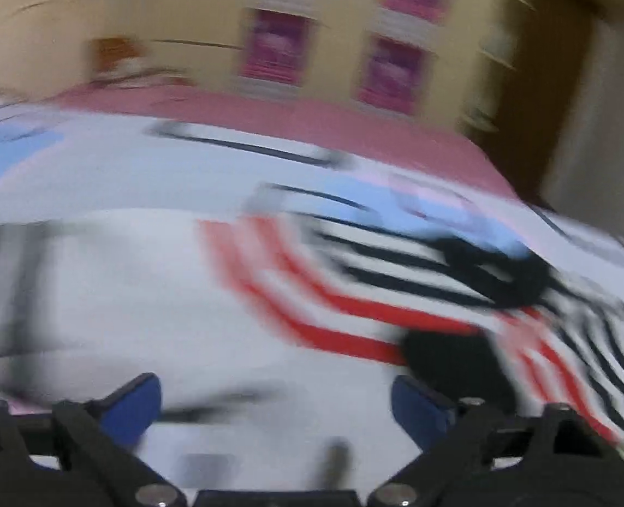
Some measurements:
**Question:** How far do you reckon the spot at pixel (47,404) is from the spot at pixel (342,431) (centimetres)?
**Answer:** about 14.3 centimetres

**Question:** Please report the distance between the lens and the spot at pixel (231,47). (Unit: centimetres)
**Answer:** about 225.8 centimetres

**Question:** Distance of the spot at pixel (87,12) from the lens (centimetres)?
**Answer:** about 131.6 centimetres

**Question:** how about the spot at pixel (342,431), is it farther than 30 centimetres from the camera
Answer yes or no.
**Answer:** no

